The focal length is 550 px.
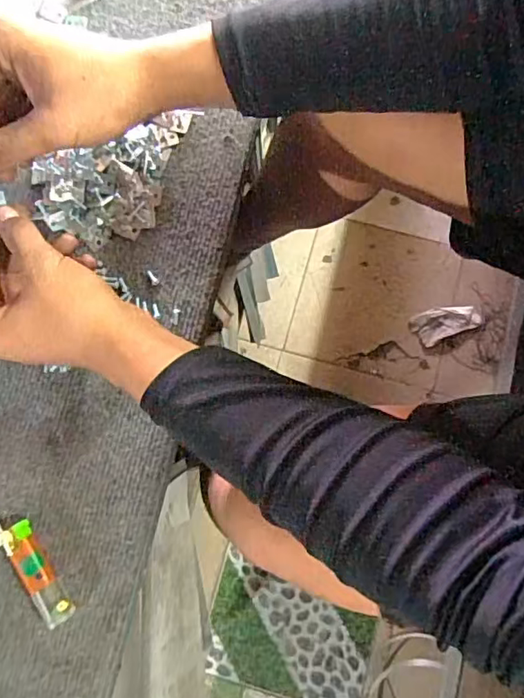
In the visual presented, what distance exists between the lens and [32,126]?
324 mm

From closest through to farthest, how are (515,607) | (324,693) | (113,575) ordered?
(515,607)
(113,575)
(324,693)

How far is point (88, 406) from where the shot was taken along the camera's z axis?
1.429 feet

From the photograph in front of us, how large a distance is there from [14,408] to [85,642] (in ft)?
0.597

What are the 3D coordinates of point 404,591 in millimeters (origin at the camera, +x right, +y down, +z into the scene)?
(72, 119, 287)

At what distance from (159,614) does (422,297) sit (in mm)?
1001

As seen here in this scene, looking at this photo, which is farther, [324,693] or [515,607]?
[324,693]

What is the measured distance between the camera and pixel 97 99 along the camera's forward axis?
1.061 ft

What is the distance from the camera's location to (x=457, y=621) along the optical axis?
27.7cm

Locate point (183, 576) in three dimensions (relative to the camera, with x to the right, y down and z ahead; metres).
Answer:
(-0.134, 0.383, 0.981)

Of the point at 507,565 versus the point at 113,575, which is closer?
the point at 507,565

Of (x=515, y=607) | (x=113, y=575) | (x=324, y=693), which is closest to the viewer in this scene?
(x=515, y=607)

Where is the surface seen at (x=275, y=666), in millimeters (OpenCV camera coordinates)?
(35, 762, 1408)

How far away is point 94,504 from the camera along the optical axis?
1.413 feet

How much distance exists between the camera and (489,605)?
0.882 feet

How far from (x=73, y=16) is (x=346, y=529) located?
0.476m

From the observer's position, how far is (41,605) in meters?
0.413

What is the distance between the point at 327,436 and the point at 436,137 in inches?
8.74

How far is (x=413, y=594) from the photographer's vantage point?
11.22 inches

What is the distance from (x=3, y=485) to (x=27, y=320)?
0.163 metres

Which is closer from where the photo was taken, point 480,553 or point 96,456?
point 480,553

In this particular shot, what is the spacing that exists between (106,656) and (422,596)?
0.257 m

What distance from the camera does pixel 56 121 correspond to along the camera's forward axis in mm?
325
